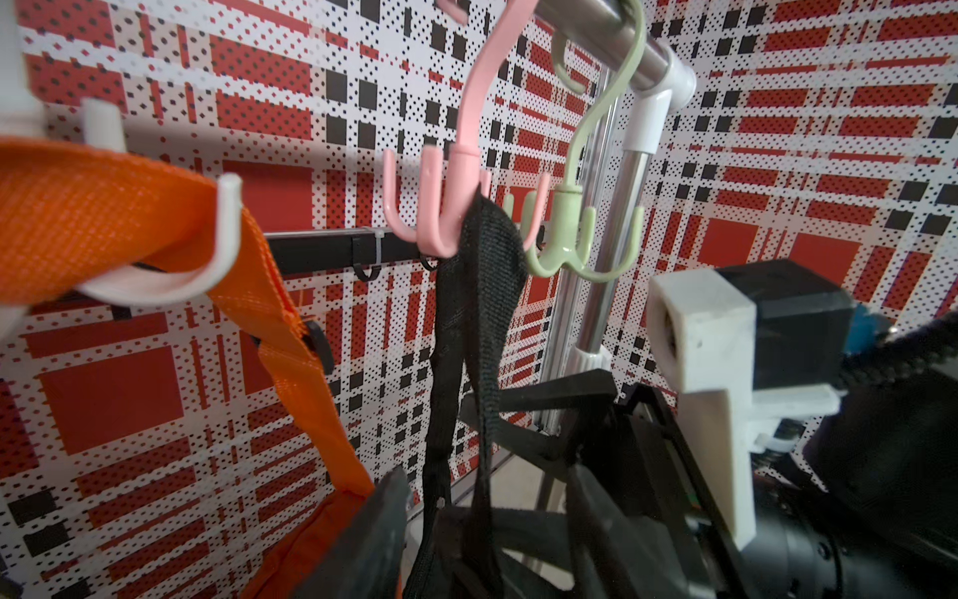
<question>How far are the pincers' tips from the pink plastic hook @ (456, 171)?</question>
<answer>about 9.6cm</answer>
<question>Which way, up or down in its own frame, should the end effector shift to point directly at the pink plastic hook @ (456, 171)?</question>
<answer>up</answer>
